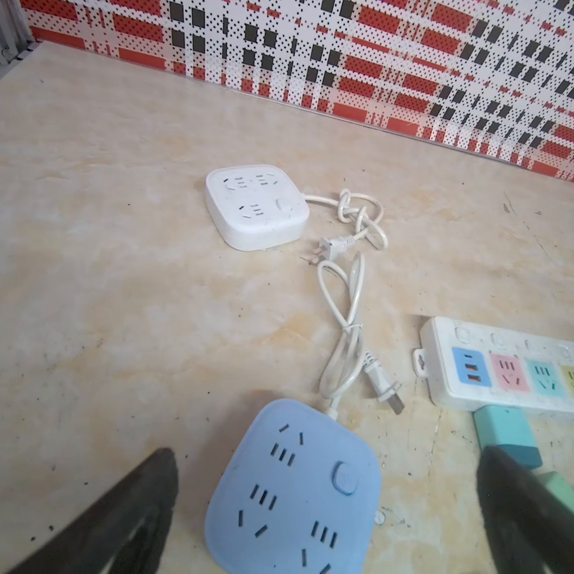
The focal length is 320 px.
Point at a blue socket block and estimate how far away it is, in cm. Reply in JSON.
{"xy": [503, 429], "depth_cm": 27.4}
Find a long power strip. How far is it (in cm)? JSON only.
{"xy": [484, 365], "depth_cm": 30.4}
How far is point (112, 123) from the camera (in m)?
0.40
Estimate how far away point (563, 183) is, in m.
0.70
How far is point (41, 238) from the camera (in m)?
0.28
